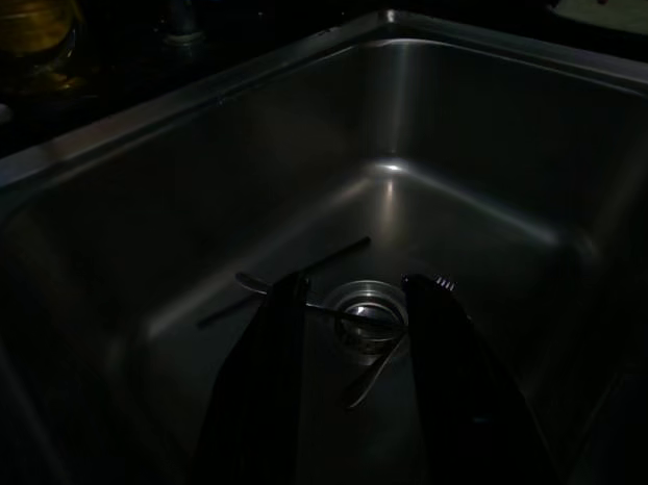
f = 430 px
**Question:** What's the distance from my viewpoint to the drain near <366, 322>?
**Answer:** Close to 45.5 centimetres.

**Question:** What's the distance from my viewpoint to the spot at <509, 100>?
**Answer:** Close to 46.7 centimetres.

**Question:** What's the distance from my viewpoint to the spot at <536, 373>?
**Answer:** Close to 40.5 centimetres.

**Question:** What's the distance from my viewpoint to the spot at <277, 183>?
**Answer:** Close to 49.1 centimetres.

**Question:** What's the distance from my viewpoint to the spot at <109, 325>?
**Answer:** Close to 37.8 centimetres.

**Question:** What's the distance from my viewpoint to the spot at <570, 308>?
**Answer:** Close to 44.4 centimetres.

